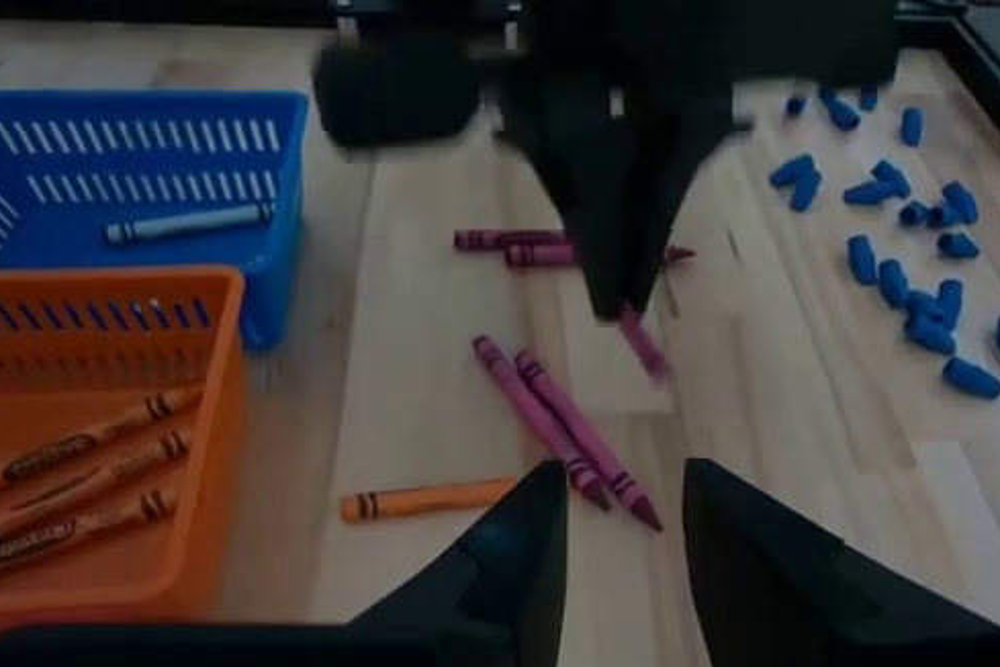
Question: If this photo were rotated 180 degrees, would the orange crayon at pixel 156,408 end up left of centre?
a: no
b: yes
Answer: a

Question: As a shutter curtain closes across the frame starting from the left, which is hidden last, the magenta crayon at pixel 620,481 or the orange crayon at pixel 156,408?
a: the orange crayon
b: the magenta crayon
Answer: b

